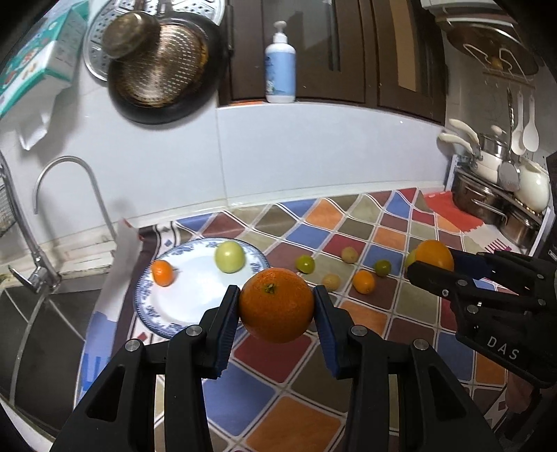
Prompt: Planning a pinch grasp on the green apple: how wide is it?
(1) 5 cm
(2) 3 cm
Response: (1) 5 cm

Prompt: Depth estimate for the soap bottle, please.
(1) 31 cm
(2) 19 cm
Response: (1) 31 cm

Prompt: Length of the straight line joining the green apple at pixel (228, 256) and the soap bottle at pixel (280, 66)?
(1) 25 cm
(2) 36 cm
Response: (2) 36 cm

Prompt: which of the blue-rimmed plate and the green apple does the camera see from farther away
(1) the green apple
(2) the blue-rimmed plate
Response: (1) the green apple

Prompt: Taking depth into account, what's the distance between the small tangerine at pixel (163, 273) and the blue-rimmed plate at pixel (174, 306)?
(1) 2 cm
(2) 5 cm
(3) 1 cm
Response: (2) 5 cm

